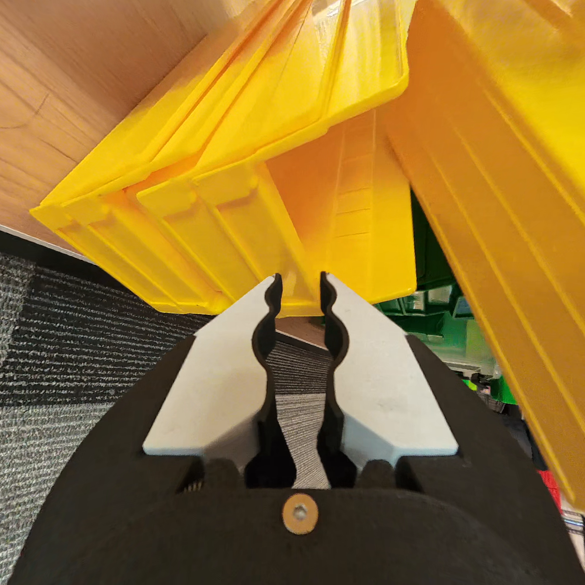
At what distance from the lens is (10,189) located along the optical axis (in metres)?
0.17

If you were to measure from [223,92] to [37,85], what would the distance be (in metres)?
0.13

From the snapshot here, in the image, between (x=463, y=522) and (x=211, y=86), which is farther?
(x=211, y=86)

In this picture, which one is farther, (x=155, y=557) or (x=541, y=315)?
(x=541, y=315)

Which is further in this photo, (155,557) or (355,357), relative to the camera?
(355,357)

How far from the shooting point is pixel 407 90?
21.3 cm

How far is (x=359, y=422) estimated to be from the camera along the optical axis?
66 millimetres

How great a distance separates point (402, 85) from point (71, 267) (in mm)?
307

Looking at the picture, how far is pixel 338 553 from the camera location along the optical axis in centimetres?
4.2

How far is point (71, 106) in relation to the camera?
203 mm

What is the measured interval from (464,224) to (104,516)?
185 mm

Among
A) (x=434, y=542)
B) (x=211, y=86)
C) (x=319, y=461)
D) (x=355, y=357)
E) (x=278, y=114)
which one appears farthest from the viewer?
(x=319, y=461)

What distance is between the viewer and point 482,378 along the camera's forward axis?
58.0cm

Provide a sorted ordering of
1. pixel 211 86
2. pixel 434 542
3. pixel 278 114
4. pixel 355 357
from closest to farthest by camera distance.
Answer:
pixel 434 542 → pixel 355 357 → pixel 278 114 → pixel 211 86

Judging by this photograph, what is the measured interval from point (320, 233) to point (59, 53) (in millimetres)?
195

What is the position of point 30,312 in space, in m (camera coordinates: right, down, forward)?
(-0.216, 0.017, 0.255)

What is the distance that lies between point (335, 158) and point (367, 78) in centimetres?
16.5

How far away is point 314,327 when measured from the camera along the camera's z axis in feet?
1.91

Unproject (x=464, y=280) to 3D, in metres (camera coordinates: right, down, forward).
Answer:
(0.098, -0.006, 0.165)

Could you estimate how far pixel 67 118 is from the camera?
200 millimetres

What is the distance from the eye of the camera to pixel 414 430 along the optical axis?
2.51 inches

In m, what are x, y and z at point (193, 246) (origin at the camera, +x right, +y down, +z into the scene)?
(-0.046, -0.021, 0.145)

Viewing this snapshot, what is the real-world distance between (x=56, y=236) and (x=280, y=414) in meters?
0.56
